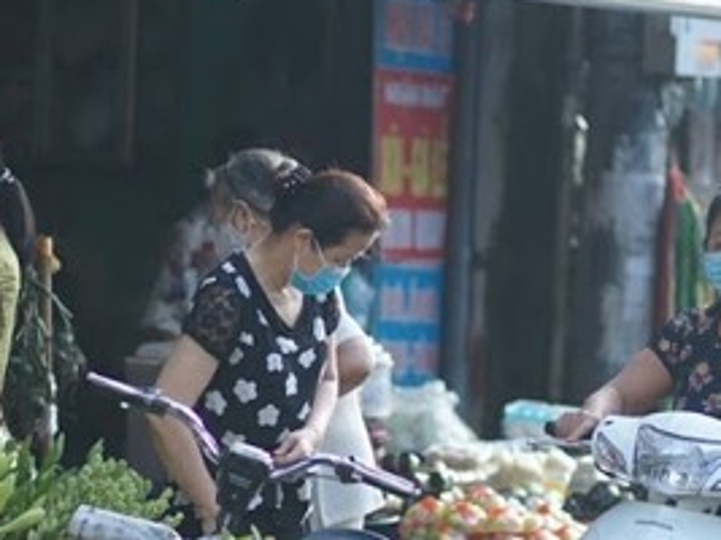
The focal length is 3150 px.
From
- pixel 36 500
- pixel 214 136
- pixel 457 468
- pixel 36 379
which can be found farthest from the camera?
pixel 214 136

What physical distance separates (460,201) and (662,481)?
7.31 meters

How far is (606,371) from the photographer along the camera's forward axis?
14.9 metres

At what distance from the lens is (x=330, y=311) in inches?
336

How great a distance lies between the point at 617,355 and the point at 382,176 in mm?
1518

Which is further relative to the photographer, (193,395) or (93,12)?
(93,12)

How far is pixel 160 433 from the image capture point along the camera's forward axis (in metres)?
7.80

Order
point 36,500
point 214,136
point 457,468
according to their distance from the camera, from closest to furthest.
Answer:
point 36,500 → point 457,468 → point 214,136

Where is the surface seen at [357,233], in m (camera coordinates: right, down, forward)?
(-0.01, -0.09, 8.16)

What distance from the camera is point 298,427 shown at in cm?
826

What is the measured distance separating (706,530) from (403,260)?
22.6ft

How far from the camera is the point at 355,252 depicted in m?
8.21

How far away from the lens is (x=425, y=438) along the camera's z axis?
485 inches

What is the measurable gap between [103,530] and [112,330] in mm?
6995

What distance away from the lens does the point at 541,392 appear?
15288 millimetres

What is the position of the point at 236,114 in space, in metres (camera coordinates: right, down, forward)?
(-0.55, -0.69, 14.08)

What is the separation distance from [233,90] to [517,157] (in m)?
1.74

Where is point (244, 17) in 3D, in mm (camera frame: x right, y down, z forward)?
(-513, -1115, 13966)

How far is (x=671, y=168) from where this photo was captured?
597 inches

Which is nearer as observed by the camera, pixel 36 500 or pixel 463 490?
pixel 36 500

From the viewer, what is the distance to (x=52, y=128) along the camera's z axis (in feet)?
44.4

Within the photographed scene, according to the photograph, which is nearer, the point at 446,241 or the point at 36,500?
the point at 36,500

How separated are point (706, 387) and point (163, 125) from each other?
237 inches
